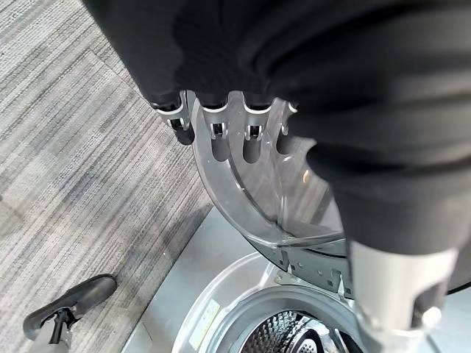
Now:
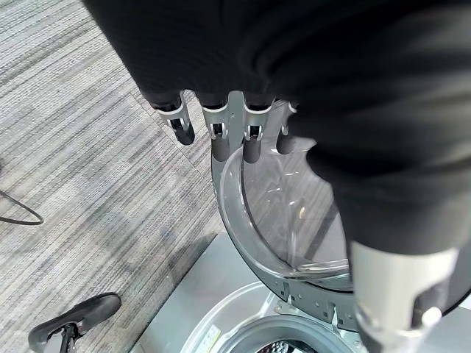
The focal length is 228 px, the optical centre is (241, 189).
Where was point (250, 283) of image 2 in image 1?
[248, 254]
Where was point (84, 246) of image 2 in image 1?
[65, 229]
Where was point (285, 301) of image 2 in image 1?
[285, 271]
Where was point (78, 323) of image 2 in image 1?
[71, 308]
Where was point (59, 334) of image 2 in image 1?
[52, 320]
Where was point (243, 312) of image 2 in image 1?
[242, 285]
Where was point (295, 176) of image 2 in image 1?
hidden
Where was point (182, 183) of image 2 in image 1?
[166, 152]
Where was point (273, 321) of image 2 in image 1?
[274, 292]
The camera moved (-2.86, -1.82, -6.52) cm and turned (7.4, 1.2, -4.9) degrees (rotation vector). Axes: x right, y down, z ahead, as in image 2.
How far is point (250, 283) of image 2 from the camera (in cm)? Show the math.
In image 1: (248, 254)
Lens distortion: small
Corrected for the turn = (248, 254) rotated by (-7.4, -1.2, 4.9) degrees = (236, 287)
Disparity in x = 236 - 250 = -14 px
Pixels from centre = 236 - 241 = -5 px
Depth = (focal length * move right - pixels from centre * move ahead) / disparity = (228 * (-2.86) - (-5) * (-6.52)) / (-14) = (-652.08 - 32.6) / (-14) = -684.68 / (-14) = 48.9 cm
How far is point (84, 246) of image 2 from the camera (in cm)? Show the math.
In image 1: (65, 229)
Lens distortion: small
Corrected for the turn = (65, 229) rotated by (-7.4, -1.2, 4.9) degrees = (48, 245)
Disparity in x = 48 - 84 = -36 px
Pixels from centre = 48 - 241 = -193 px
Depth = (focal length * move right - pixels from centre * move ahead) / disparity = (228 * (-2.86) - (-193) * (-6.52)) / (-36) = (-652.08 - 1258.36) / (-36) = -1910.44 / (-36) = 53.1 cm
